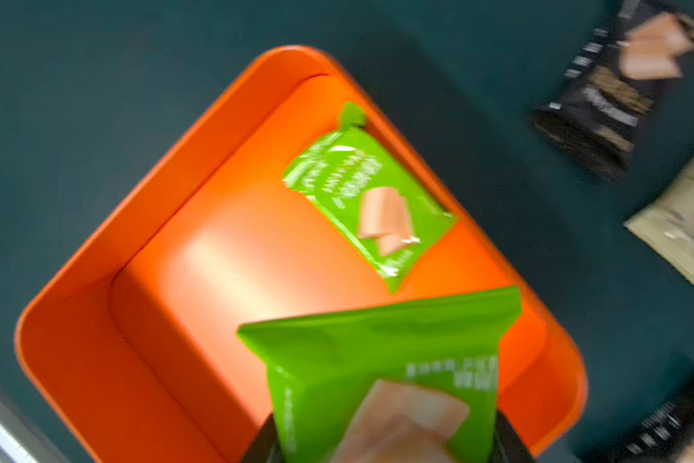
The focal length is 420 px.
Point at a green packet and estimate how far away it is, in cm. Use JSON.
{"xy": [348, 175], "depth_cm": 21.1}
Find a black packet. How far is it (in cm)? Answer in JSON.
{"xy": [620, 76], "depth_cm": 20.5}
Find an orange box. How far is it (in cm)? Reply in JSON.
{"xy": [215, 251], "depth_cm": 23.8}
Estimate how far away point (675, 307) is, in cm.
21.9
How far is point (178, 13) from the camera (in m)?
0.237
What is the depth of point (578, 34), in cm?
22.0
